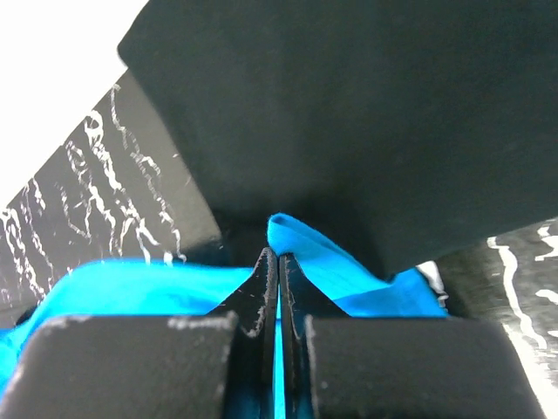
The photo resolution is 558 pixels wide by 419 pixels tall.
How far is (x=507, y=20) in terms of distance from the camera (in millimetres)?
146

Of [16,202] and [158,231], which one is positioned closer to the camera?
[158,231]

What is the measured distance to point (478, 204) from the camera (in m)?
0.161

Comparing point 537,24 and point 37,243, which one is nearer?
point 537,24

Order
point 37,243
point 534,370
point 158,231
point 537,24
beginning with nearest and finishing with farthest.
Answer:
point 537,24 < point 534,370 < point 158,231 < point 37,243

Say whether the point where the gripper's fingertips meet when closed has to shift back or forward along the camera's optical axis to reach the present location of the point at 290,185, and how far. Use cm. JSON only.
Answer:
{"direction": "forward", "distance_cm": 5.2}

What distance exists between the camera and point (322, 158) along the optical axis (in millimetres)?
187

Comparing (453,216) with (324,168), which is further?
(324,168)

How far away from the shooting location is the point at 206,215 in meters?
0.298

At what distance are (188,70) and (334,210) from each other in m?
0.136

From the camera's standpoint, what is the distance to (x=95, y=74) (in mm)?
320

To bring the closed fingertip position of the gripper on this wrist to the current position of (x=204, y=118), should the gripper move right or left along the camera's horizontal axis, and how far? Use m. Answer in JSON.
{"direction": "left", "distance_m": 0.051}

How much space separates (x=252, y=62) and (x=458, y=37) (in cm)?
10.8

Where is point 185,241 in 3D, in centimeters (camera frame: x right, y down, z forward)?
(-8.9, 2.6, 31.1)

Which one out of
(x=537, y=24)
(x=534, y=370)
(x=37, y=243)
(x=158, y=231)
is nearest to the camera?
(x=537, y=24)

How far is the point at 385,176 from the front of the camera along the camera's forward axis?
0.172 m

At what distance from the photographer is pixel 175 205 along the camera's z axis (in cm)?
31.3

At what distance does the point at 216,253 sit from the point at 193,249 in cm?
2.5

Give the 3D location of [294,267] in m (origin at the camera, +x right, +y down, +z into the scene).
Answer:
(0.004, 0.019, 0.119)

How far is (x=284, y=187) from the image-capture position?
0.204 metres

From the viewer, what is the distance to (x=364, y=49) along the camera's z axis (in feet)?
0.556

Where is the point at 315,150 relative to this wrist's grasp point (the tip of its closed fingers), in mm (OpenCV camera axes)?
(20, -54, 39)

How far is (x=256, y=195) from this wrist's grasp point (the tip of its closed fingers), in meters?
0.079

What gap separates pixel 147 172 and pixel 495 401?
1.105 feet

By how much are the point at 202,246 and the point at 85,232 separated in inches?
6.60

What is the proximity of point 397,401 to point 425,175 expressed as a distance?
0.152m

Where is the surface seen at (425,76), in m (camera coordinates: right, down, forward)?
(0.068, -0.065, 0.160)
